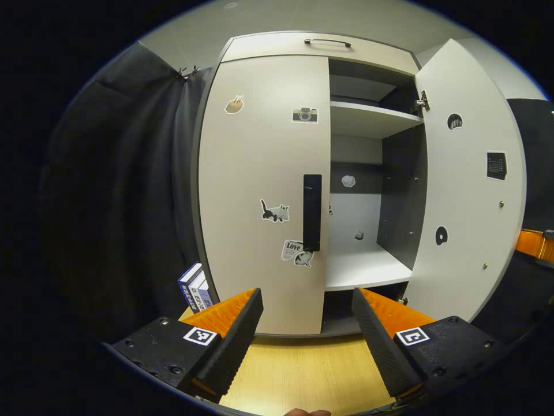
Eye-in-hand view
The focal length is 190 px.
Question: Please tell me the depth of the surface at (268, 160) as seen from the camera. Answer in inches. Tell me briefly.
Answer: The camera is 12.5 in from the surface at (268, 160).

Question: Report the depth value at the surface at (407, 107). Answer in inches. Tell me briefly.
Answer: It's about 13.2 in away.

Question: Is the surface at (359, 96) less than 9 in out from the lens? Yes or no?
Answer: No.

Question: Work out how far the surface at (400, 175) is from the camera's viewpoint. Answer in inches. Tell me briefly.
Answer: Its depth is about 17.3 in.

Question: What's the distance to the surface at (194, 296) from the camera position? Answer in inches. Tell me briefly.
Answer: Close to 19.8 in.

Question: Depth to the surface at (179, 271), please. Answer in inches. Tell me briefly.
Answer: About 30.6 in from the camera.

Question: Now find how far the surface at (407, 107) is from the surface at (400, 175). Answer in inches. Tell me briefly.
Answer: Somewhere around 9.1 in.

